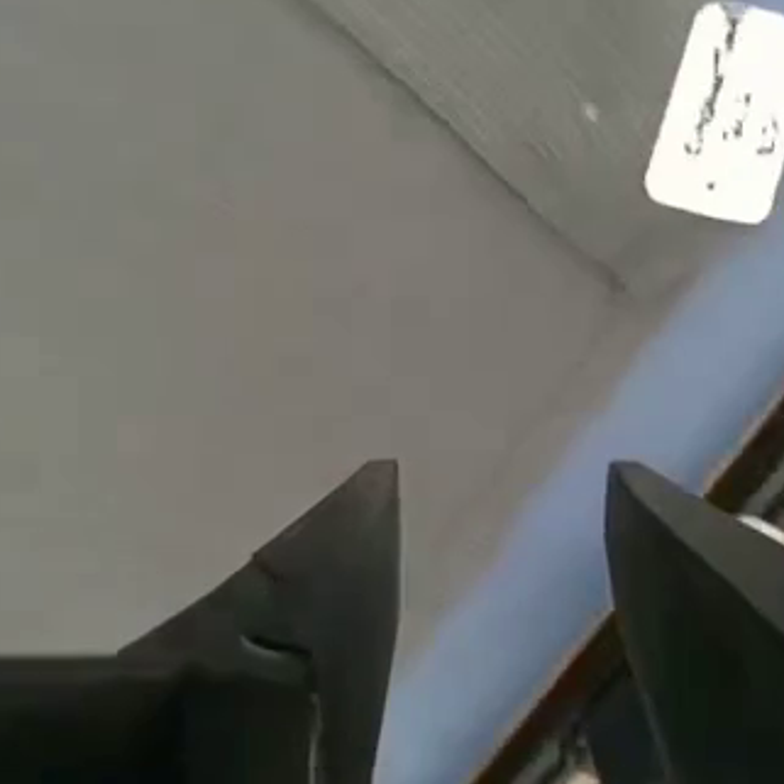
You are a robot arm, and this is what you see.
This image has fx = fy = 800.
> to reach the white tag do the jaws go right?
Yes
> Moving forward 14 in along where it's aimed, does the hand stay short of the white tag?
No
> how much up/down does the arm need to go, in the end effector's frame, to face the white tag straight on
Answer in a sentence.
Nudge it 1.5 in up.
